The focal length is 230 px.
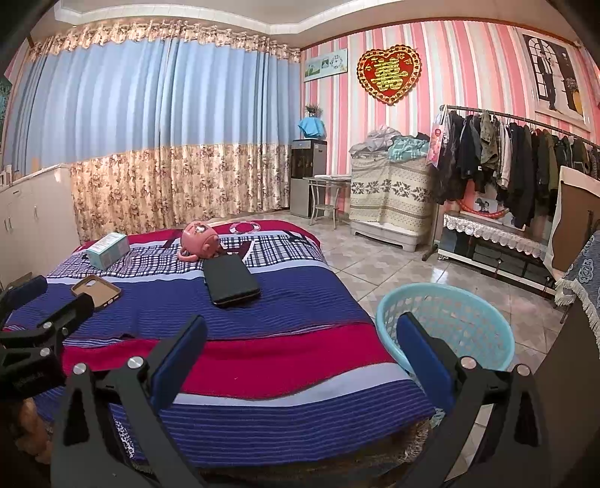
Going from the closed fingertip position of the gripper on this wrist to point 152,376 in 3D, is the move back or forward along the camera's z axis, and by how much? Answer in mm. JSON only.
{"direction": "back", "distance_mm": 71}

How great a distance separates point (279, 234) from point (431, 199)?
174.7 cm

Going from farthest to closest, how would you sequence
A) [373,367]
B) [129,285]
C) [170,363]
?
[129,285] > [373,367] > [170,363]

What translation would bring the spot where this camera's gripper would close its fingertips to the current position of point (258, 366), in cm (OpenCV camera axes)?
(-4.7, 9.4, 9.5)

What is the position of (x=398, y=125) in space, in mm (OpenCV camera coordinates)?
(1042, -1289, 2057)

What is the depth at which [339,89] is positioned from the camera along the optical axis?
7.953 ft

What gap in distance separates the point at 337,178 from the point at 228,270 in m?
2.30

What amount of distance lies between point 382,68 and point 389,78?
0.17 m

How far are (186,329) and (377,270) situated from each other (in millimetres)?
1606

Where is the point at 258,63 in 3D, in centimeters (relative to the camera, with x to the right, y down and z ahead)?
(-54.4, -237.3, 227.4)

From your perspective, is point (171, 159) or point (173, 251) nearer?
point (173, 251)

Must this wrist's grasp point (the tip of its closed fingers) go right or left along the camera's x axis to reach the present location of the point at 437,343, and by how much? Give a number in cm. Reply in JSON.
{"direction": "right", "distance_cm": 5.4}

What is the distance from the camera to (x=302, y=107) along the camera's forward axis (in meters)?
2.88

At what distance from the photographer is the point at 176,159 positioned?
2.09m

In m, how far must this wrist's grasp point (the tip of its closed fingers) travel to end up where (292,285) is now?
0.26

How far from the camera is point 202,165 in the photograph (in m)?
2.34

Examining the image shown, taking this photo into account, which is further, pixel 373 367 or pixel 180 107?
pixel 180 107

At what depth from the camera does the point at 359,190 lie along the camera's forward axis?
211.9 cm

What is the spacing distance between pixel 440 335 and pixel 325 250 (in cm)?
150.8

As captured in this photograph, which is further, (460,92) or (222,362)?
(460,92)

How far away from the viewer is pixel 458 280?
54.59 inches

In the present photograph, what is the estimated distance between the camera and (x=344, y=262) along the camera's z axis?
5.522ft

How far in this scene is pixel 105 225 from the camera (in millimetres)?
1734

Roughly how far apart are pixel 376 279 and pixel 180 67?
2.84m

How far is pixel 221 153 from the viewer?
8.040 feet

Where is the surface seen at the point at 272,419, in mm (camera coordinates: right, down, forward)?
(-25, 157, 165)

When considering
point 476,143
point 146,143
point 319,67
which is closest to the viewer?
point 476,143
